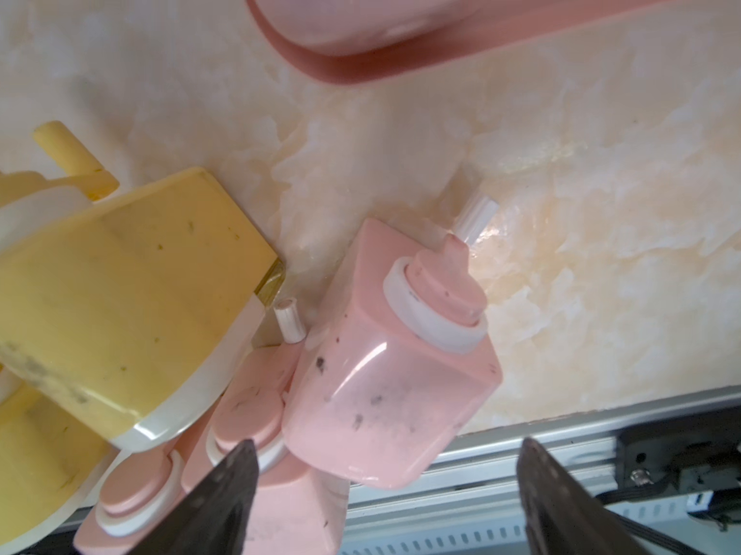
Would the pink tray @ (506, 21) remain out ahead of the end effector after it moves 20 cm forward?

no

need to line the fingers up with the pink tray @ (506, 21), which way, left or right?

right

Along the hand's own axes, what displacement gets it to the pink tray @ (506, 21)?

right by 4.2 cm, up by 11.3 cm, forward by 8.3 cm

